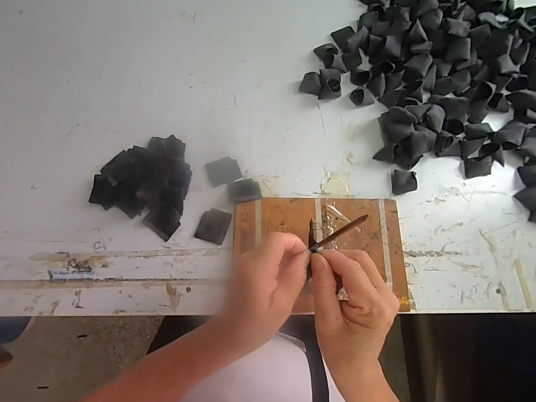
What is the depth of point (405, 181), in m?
0.41
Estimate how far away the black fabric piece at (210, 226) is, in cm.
40.1
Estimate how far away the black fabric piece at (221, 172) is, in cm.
42.7
